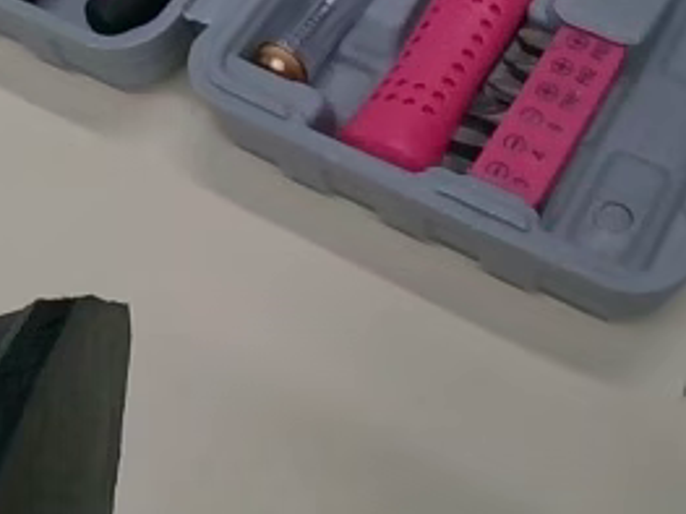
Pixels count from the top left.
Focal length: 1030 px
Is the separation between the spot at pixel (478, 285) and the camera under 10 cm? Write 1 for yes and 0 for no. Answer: 0
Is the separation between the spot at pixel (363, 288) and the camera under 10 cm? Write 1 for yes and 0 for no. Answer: 0
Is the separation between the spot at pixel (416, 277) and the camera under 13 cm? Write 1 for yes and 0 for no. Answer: 0
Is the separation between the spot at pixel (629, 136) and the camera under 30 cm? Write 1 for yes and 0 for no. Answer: 1
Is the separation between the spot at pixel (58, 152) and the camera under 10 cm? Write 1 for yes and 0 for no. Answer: 0
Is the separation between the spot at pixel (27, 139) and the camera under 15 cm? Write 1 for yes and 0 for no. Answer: 0
